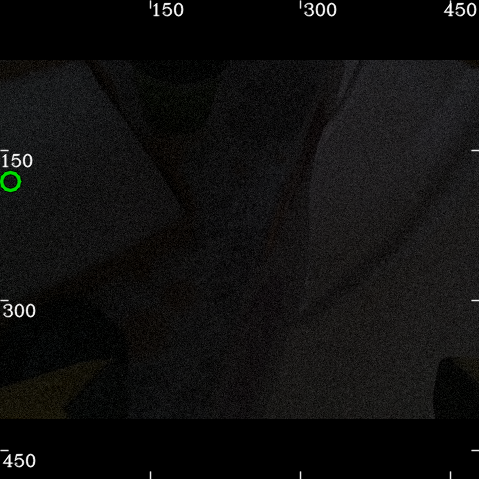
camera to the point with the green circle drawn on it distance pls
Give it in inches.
14.3 inches
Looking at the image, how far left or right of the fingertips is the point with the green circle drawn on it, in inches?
left: 8.3 inches
